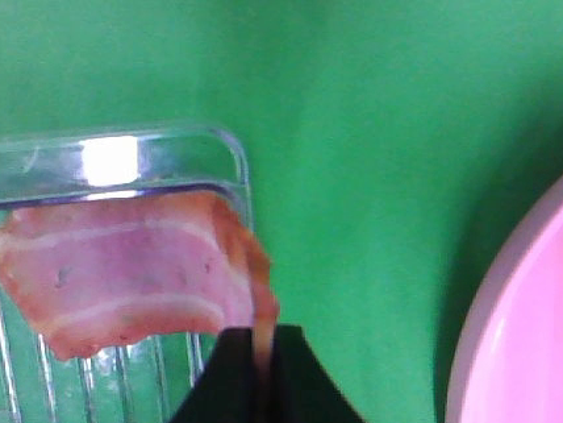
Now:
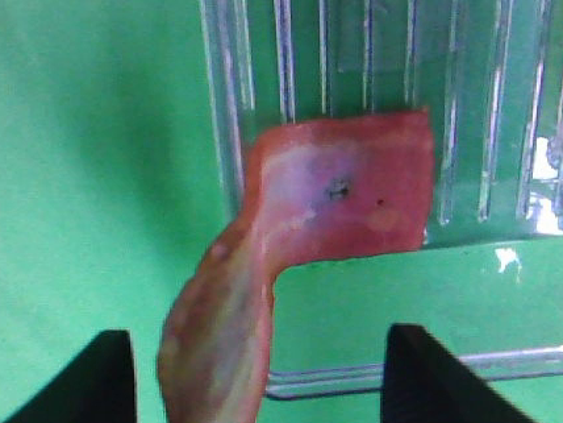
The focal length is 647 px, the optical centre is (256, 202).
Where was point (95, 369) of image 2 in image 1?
on the gripper
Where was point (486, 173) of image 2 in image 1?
out of view
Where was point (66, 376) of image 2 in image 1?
on the gripper
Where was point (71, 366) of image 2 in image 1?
on the gripper
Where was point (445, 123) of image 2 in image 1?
out of view
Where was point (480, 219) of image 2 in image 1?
out of view
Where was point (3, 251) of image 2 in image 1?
out of view
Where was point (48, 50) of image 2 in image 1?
out of view
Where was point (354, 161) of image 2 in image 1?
out of view
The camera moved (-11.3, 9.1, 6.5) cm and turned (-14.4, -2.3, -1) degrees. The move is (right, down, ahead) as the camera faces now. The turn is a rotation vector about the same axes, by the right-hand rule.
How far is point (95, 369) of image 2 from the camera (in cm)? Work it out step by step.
In image 1: it moves with the camera, so can't triangulate
Estimated depth: about 9.9 cm
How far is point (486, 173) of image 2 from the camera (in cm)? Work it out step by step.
In image 1: out of view, so can't triangulate
Estimated depth: about 18.2 cm
